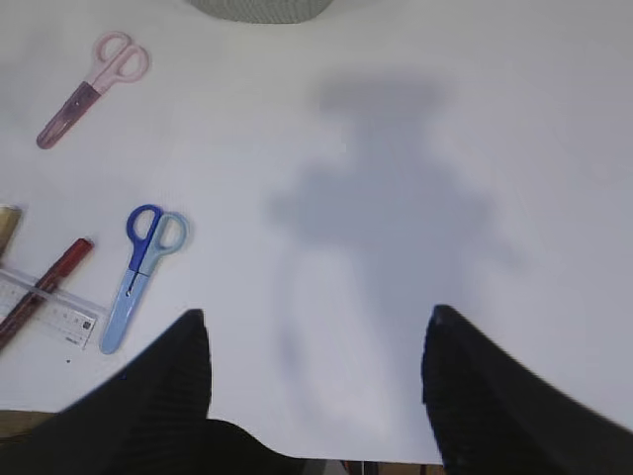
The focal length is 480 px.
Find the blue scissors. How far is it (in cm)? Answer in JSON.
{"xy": [148, 252], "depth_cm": 39.3}
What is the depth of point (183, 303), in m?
0.392
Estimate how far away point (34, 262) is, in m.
0.411
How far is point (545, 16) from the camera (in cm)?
39.7
